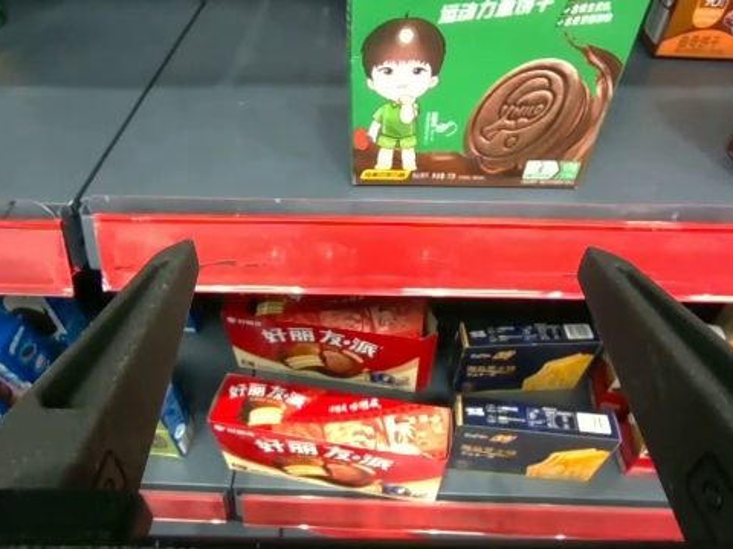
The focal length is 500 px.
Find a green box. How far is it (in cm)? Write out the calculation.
Location: (483, 69)
Edges: (350, 93), (613, 93)
Size in pixels = 613 - 350 = 263 px
Physical size ≈ 11.0 cm
Distance = focal length · physical size / size in pixels = 500 · 11.0 / 263 = 20.9 cm
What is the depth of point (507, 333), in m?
0.557
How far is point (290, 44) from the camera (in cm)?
37.4
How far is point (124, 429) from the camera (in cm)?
8.1
